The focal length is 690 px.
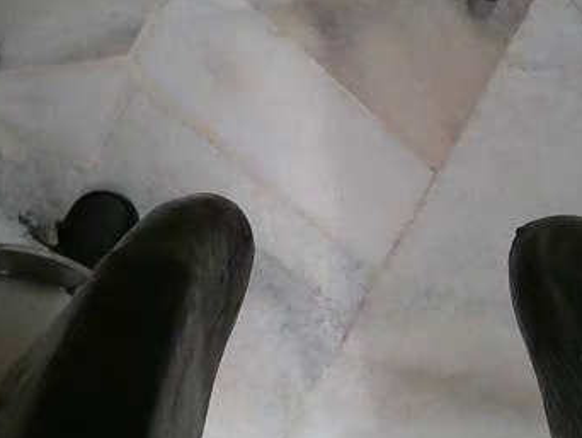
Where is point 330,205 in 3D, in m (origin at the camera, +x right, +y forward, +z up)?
(0.038, 0.643, 0.014)

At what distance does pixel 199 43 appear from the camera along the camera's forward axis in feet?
2.007

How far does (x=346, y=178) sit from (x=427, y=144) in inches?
3.45

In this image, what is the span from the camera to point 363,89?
25.04 inches

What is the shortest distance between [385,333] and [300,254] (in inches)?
4.54

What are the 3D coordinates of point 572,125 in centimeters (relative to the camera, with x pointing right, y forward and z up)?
(28.6, 66.9, 9.6)

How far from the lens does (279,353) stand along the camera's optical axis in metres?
0.649

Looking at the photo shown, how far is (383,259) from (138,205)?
0.779 feet

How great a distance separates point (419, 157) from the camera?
25.56 inches

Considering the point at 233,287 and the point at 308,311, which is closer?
the point at 233,287

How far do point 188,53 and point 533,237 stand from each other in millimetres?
553

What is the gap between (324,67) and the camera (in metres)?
0.629

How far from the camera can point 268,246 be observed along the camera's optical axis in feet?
2.094

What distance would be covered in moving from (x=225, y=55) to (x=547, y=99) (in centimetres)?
32.3

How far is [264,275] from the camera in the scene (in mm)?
640

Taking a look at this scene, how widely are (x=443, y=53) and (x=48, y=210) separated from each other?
397 mm

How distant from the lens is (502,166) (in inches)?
26.04

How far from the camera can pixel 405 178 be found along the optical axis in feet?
2.131

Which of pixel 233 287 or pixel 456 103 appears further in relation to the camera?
pixel 456 103

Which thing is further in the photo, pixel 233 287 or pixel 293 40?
pixel 293 40

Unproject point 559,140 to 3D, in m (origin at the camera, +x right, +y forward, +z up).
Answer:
(0.271, 0.668, 0.080)
